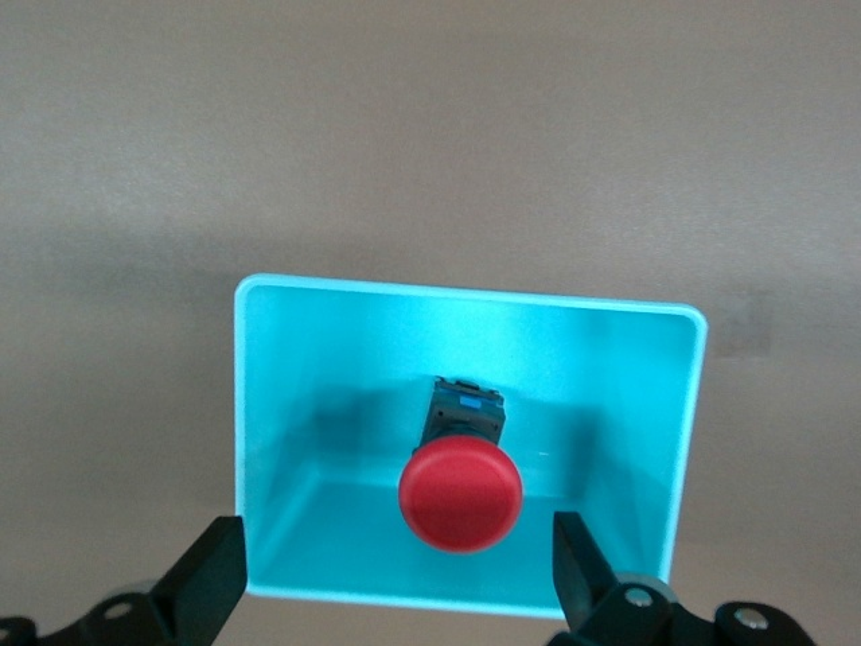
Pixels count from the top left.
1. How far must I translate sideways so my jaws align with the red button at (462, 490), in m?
About 0.019 m right, I think.
